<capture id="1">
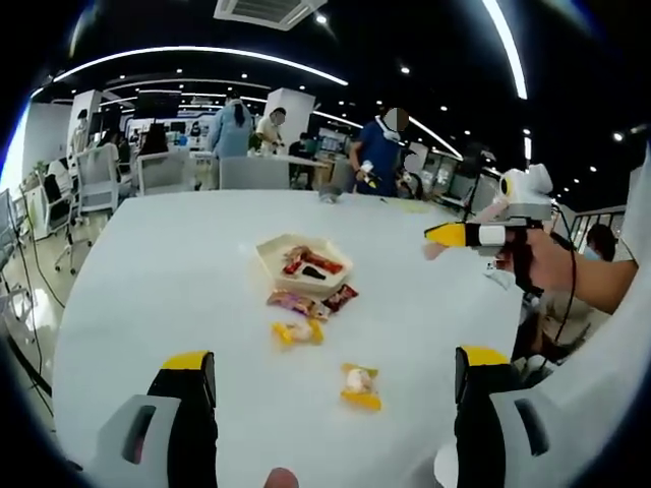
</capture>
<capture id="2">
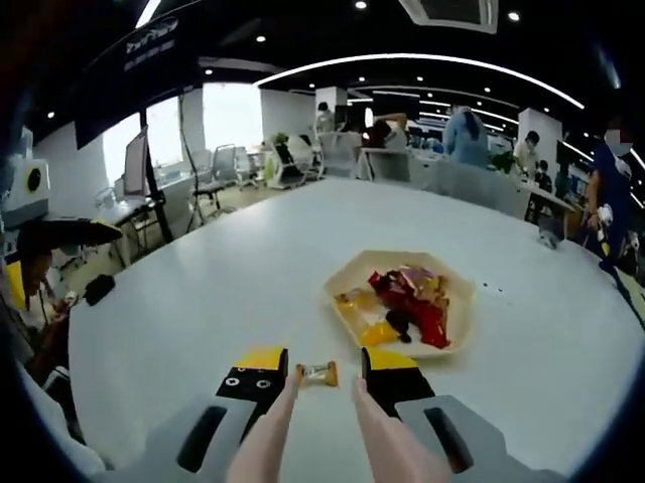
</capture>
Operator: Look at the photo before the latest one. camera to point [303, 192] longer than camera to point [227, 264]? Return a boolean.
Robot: true
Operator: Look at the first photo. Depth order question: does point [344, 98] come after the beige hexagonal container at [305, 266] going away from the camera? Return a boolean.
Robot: true
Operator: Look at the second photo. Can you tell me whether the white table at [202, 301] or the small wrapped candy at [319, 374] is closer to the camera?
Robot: the small wrapped candy
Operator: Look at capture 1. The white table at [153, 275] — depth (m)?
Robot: approximately 0.324 meters
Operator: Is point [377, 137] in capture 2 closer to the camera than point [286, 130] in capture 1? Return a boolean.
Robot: true
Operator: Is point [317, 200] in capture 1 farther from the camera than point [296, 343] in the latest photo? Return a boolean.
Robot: true
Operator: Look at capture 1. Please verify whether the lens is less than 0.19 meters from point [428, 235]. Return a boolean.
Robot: false
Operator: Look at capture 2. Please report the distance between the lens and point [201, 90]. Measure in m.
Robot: approximately 3.118 meters
